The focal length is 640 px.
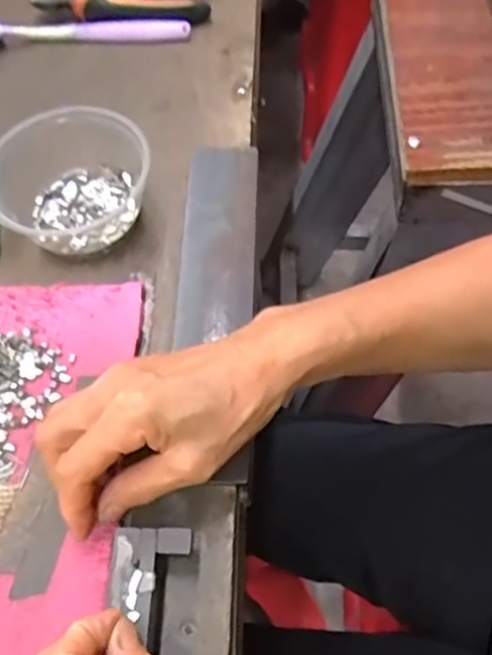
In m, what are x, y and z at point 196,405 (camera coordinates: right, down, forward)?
(-0.023, 0.036, 0.295)

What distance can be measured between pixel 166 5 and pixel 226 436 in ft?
1.34

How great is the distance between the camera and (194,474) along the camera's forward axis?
11.95 inches

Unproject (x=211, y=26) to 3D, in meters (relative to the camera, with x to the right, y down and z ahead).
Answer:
(-0.029, -0.252, 0.542)

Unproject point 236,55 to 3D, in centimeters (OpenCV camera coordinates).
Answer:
(-0.8, -22.1, 52.6)

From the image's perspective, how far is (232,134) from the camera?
48.4 cm

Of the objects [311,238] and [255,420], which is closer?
[255,420]

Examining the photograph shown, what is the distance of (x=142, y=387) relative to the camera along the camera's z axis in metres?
0.29

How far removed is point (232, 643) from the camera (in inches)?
12.55

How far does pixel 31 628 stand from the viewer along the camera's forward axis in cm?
31.3

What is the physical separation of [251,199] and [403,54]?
237 mm

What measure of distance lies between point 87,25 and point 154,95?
0.09 meters

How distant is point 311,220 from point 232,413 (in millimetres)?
723

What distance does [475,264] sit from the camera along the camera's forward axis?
344 millimetres

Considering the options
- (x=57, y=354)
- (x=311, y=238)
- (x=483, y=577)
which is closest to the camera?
(x=57, y=354)

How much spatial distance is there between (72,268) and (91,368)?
0.284ft

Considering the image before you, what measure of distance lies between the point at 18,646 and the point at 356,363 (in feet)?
0.72

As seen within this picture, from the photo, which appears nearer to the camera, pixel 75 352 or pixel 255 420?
pixel 255 420

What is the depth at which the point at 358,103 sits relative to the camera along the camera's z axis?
0.77 metres

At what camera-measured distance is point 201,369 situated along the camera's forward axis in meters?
0.30

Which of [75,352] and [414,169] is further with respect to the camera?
[414,169]

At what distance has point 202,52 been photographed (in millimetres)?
532

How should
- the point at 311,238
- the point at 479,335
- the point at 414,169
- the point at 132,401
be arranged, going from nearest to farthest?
the point at 132,401 → the point at 479,335 → the point at 414,169 → the point at 311,238
